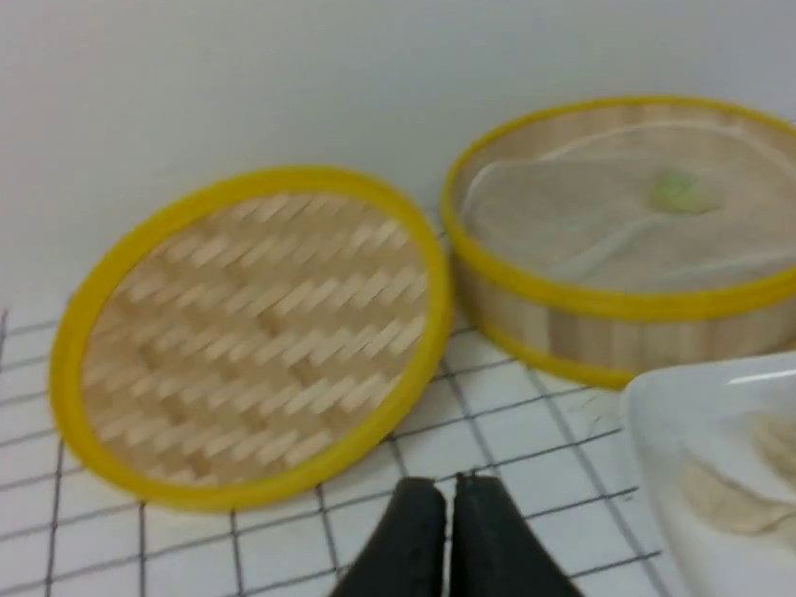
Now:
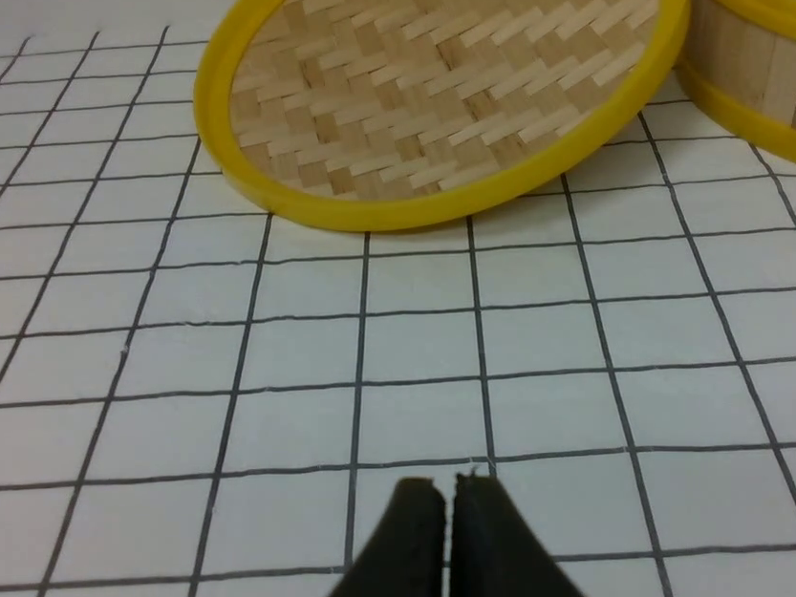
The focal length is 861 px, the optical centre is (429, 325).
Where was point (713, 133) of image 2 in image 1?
[496, 359]
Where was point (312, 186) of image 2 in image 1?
[175, 473]
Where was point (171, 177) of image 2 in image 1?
[43, 480]
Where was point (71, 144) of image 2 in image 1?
out of view
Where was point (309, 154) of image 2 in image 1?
[164, 439]
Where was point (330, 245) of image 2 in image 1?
[200, 528]
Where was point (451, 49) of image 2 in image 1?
[269, 318]
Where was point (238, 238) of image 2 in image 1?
[117, 536]
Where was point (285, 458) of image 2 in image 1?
out of view
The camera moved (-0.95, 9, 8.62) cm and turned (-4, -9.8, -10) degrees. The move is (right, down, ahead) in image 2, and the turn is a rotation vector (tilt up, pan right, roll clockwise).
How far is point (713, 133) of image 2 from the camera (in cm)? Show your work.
In image 1: (496, 359)
Lens distortion: small
With the camera's turn undone = (496, 359) rotated by (4, 9.8, 10) degrees = (645, 324)
Shift in y = 324 - 133 = 191 px
Pixels from centre = 324 - 325 = -1 px
Depth = (focal length * move down - pixels from centre * move ahead) / shift = (861 * 9 - (-1) * 8.62) / 191 = (7749 - (-8.62)) / 191 = 7757.62 / 191 = 40.6 cm
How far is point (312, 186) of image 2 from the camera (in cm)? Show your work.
In image 1: (175, 473)
Lens distortion: small
With the camera's turn undone = (175, 473) rotated by (4, 9.8, 10) degrees = (314, 376)
Shift in y = 376 - 186 = 190 px
Pixels from centre = 376 - 325 = 51 px
Depth = (focal length * move down - pixels from centre * move ahead) / shift = (861 * 9 - 51 * 8.62) / 190 = (7749 - 439.62) / 190 = 7309.38 / 190 = 38.5 cm
